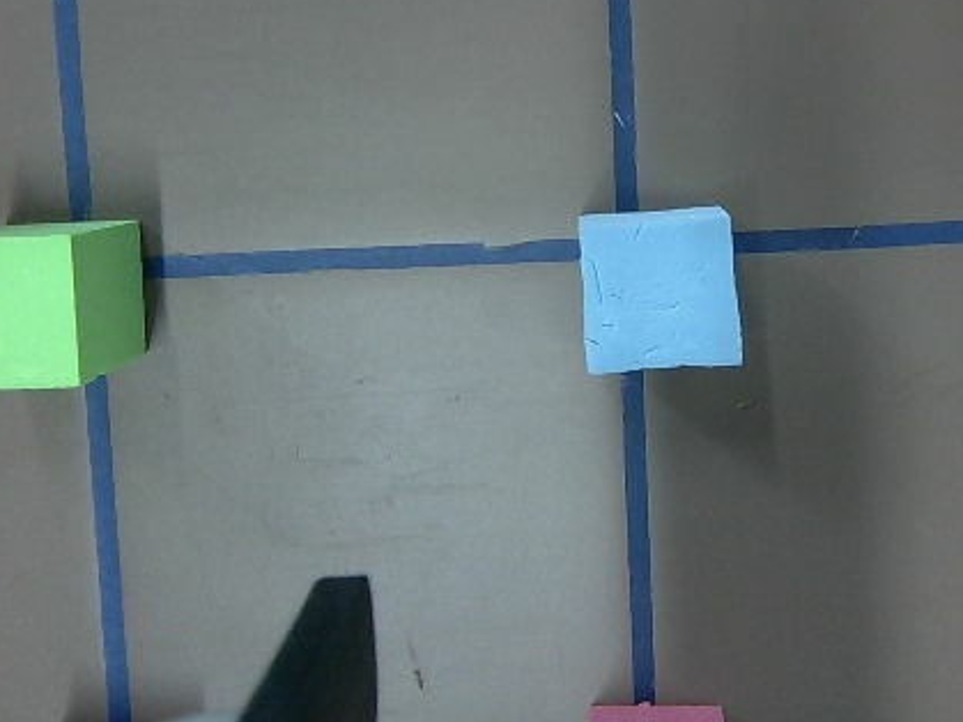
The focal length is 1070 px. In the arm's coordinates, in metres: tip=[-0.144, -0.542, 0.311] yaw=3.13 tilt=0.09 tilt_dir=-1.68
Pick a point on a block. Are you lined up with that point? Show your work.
Block: pixel (28, 304)
Going straight down, the gripper lands at: (640, 345)
Offset right in the image ≈ -0.237 m
Offset up in the image ≈ 0.020 m
Image right, in the arm's axes = (cos(yaw), sin(yaw)) = (cos(3.13), sin(3.13)) = (-1.000, 0.012)
Image up, in the arm's axes = (-sin(yaw), cos(yaw)) = (-0.012, -1.000)
Move = offset right * image right + offset up * image up = -0.237 * (-1.000, 0.012) + 0.020 * (-0.012, -1.000) = (0.237, -0.023) m
New position = tip + move = (-0.144, -0.542) + (0.237, -0.023) = (0.093, -0.565) m
Distance to move = sqrt(0.237^2 + (-0.023)^2) = 0.238 m
Lined up (within 0.02 m)? 0.238 >= 0.02, so no
